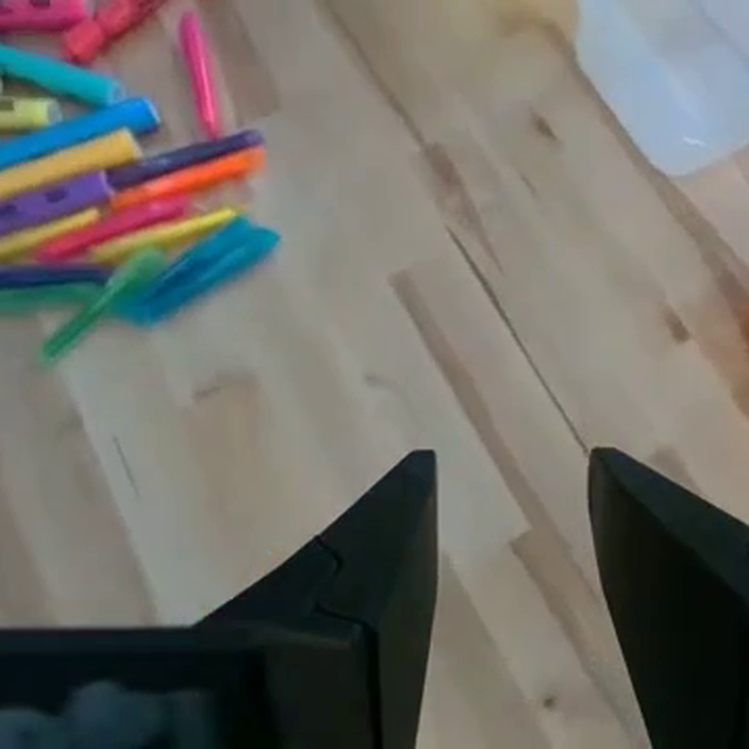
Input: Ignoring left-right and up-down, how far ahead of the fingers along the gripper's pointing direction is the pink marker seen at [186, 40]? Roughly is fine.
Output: 36 centimetres
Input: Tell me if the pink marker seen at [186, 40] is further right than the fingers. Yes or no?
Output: No
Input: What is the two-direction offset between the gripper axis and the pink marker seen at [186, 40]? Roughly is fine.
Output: Left by 18 centimetres and up by 10 centimetres
